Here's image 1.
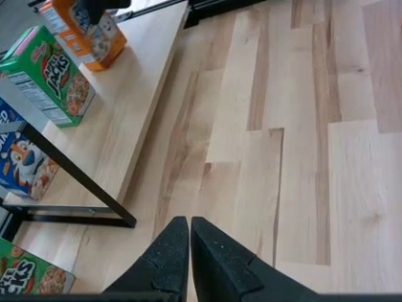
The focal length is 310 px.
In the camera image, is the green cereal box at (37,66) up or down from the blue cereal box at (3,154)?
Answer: up
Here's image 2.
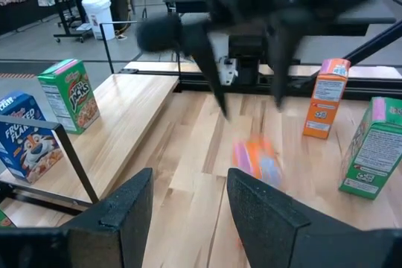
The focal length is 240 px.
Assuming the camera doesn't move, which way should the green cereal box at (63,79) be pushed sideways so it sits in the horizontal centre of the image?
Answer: right
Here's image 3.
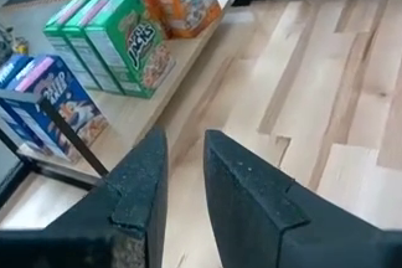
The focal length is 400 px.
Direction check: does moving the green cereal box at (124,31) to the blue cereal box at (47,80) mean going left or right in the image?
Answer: left
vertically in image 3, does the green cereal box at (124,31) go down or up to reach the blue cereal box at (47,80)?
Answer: down
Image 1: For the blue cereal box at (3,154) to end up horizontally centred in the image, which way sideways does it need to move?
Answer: right
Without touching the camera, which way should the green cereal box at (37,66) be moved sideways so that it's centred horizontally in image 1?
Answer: right
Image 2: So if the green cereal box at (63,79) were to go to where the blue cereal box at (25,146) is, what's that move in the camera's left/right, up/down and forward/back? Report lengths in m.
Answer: 0.031 left / 0.111 down / 0.057 back
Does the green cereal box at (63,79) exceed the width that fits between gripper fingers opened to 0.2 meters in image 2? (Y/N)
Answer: N.
